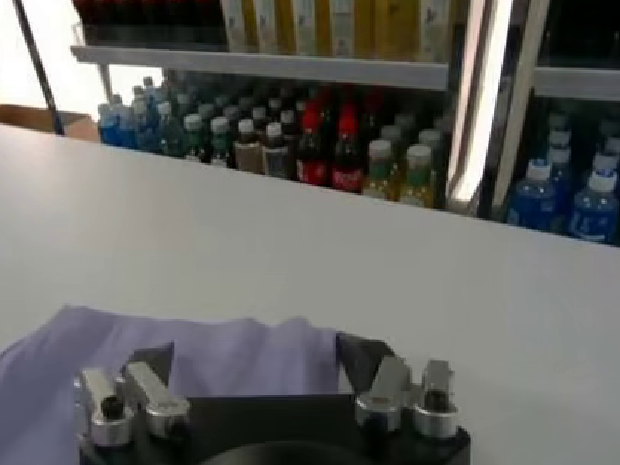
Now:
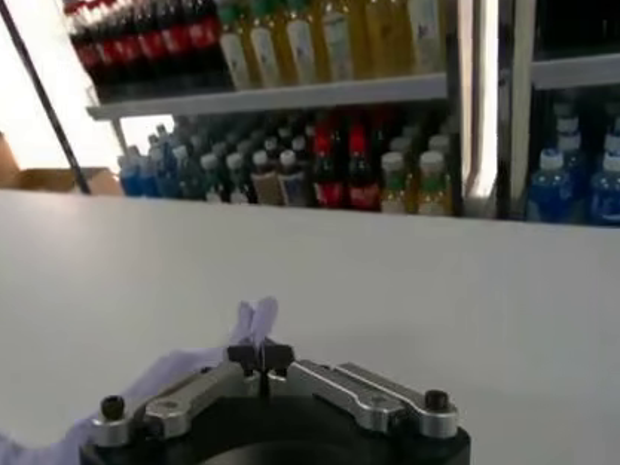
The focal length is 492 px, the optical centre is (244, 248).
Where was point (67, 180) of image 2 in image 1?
[45, 121]
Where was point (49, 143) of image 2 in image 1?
[29, 79]
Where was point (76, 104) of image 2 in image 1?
[64, 43]
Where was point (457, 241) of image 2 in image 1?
[435, 244]
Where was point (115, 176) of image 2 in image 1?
[94, 124]
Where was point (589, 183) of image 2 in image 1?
[572, 199]
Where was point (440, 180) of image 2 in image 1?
[425, 175]
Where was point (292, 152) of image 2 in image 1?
[279, 124]
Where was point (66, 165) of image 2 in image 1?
[44, 105]
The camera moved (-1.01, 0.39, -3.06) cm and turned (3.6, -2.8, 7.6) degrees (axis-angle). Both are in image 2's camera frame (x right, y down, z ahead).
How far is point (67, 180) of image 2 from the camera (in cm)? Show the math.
In image 1: (45, 121)
Lens distortion: small
Corrected for the turn = (45, 121) rotated by (-3.6, 2.8, -7.6) degrees = (62, 180)
Disparity in x = 62 − 67 = -5 px, too small to triangulate
Depth by eye ≈ 257.7 cm
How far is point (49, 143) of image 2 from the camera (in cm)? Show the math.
In image 1: (29, 79)
Lens distortion: small
Corrected for the turn = (29, 79) rotated by (-3.6, 2.8, -7.6) degrees = (43, 143)
Disparity in x = 43 − 49 = -6 px, too small to triangulate
Depth by eye ≈ 255.4 cm
